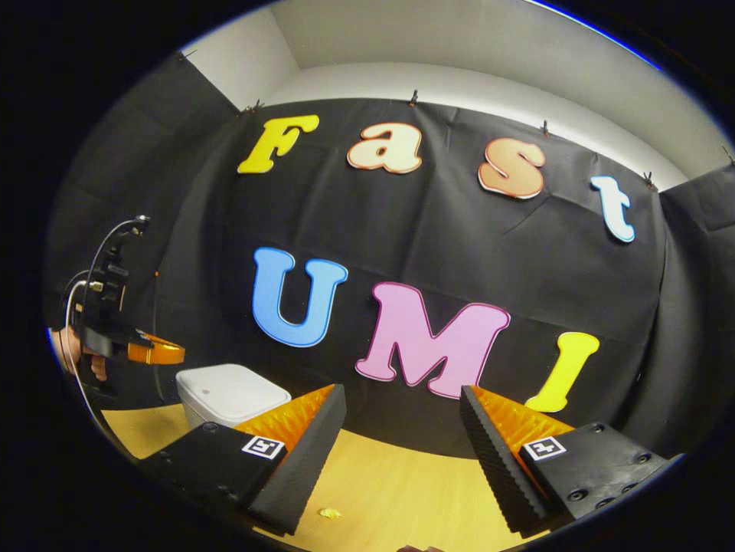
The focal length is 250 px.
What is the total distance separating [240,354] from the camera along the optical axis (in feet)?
2.509

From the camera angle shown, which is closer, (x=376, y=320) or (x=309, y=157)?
(x=376, y=320)

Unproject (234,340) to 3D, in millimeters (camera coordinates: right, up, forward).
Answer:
(-483, -252, 757)

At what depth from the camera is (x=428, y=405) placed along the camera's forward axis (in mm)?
575

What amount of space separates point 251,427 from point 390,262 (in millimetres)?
563

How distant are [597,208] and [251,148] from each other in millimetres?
1255

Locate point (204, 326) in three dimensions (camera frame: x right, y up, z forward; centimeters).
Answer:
(-60.7, -20.2, 73.4)

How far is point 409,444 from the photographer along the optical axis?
607 millimetres

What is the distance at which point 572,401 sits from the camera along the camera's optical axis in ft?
1.419

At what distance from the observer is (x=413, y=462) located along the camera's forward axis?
1.811ft

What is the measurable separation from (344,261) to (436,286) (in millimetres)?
256

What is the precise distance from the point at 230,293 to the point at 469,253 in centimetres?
74.8

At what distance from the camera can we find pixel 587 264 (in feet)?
1.515

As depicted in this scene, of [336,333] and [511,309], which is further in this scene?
[336,333]

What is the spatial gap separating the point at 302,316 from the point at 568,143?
119.1 centimetres

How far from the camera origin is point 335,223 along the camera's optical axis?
681mm

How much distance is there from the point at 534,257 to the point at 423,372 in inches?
17.60

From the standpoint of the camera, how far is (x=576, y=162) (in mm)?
532

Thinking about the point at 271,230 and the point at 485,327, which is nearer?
the point at 485,327

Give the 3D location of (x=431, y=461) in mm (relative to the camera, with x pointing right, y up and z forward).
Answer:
(186, -691, 558)

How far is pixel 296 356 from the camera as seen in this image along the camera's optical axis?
698mm
